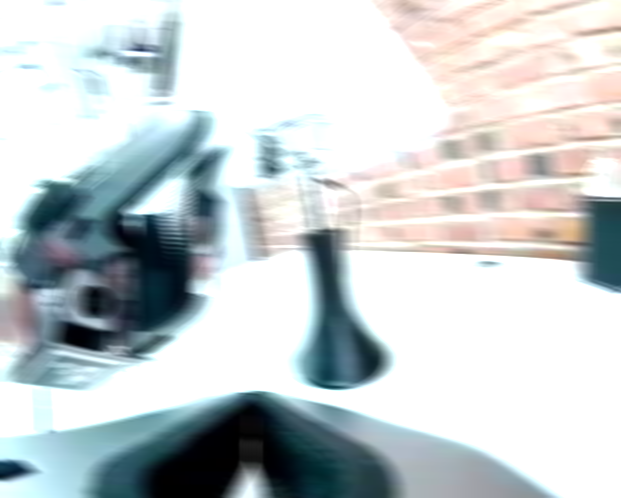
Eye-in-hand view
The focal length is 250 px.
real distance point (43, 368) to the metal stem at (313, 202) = 22 centimetres
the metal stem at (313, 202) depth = 22 centimetres
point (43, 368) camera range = 7 centimetres
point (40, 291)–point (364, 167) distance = 76 centimetres
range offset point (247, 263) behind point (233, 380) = 102 centimetres
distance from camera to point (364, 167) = 73 centimetres
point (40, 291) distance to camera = 8 centimetres
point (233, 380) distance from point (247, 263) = 105 centimetres
